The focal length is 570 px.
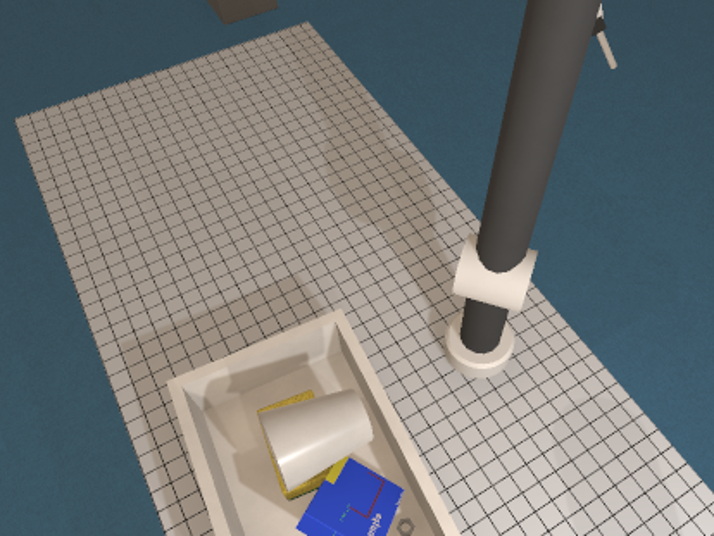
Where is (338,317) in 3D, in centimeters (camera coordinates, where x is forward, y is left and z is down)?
(64.3, 2.0, 5.8)

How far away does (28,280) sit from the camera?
64.30 inches

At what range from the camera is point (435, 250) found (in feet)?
2.568

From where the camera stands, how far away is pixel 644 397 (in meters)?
1.297

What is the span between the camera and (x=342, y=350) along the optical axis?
0.691 metres

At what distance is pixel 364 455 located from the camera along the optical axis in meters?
0.620

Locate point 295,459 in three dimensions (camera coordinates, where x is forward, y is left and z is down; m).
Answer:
(0.512, 0.055, 0.175)

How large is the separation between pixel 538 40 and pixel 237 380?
0.459 m

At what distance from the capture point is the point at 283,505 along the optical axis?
0.596m

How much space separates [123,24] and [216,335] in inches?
78.18

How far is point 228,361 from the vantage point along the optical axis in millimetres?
622

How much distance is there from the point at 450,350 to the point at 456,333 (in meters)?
0.023

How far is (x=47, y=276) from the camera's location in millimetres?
1636
